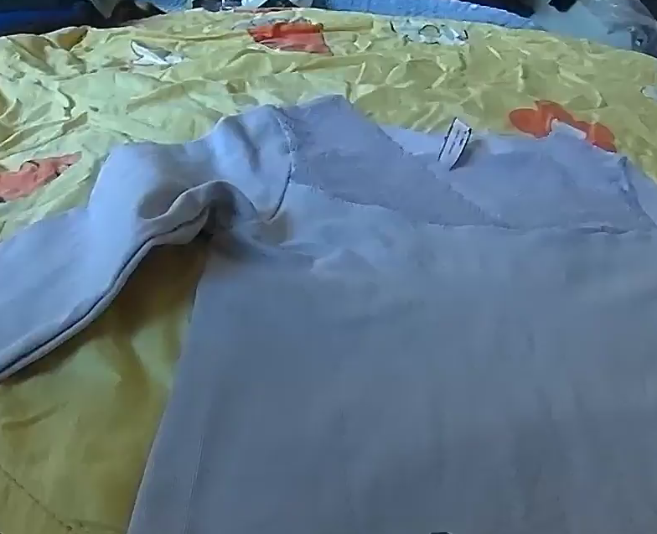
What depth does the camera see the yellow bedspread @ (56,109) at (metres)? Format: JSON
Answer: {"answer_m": 0.478}
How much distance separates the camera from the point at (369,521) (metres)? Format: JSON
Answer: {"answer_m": 0.191}
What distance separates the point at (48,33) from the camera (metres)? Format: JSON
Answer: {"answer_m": 0.654}
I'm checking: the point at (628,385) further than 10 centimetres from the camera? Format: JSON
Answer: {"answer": true}
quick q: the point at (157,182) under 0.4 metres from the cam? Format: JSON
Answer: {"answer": true}
